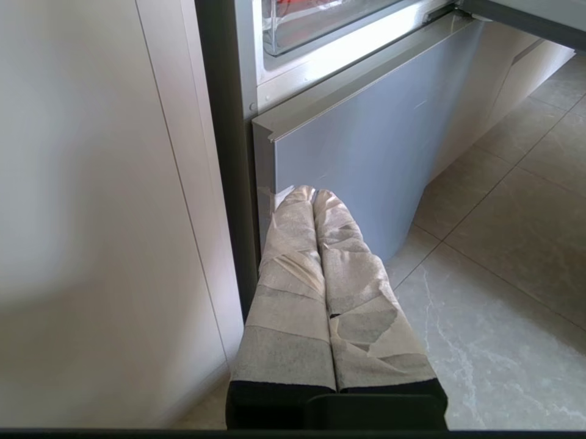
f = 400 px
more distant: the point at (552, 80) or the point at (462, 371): point at (552, 80)
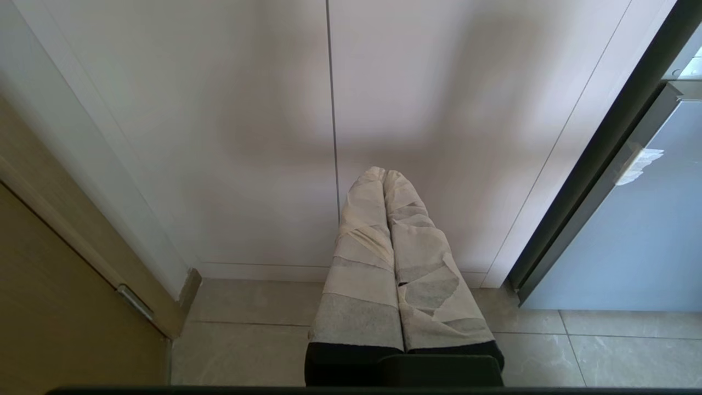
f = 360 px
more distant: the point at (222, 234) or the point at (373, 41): point at (222, 234)
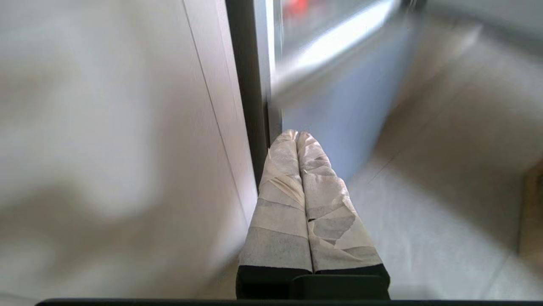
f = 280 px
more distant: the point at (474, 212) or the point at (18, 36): point at (474, 212)
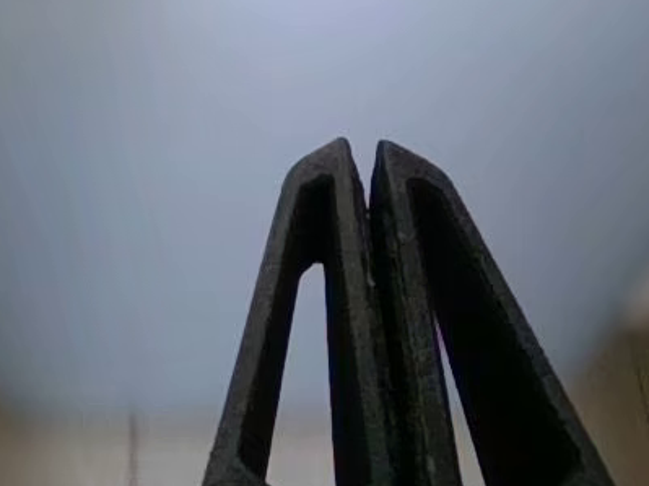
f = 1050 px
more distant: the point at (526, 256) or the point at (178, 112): point at (526, 256)
